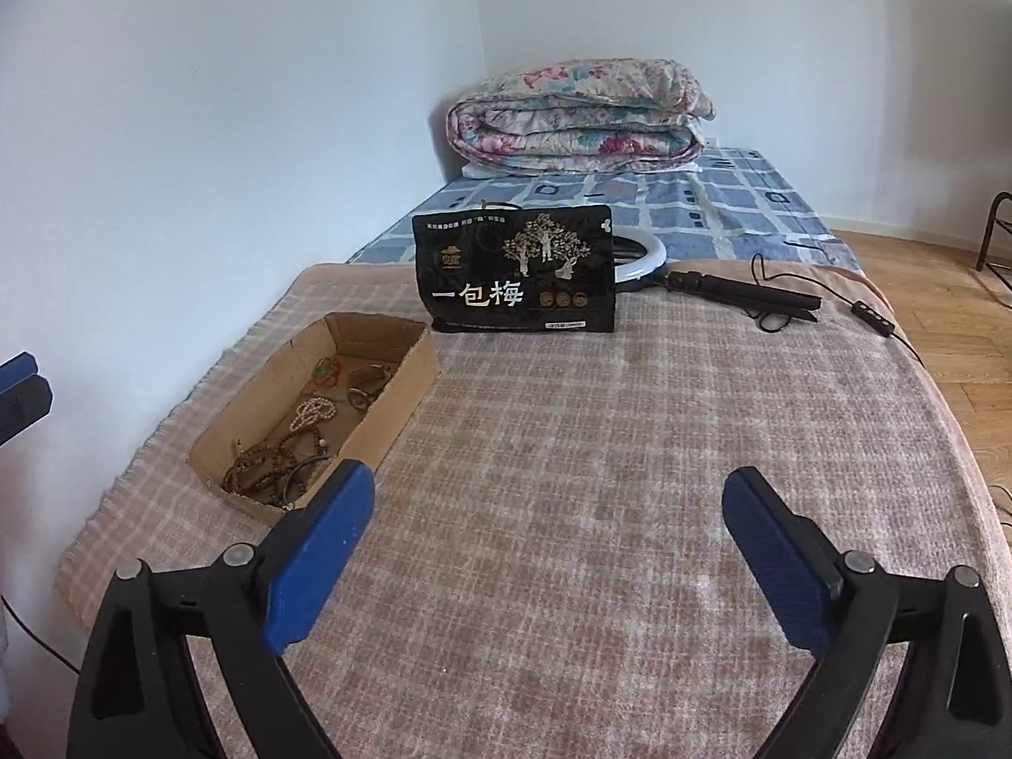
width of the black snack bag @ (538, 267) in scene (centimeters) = 14
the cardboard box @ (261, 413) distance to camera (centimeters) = 41
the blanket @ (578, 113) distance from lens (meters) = 1.11
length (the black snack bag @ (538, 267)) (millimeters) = 235
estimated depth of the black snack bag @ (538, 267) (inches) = 20
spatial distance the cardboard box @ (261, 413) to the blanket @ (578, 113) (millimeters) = 1064
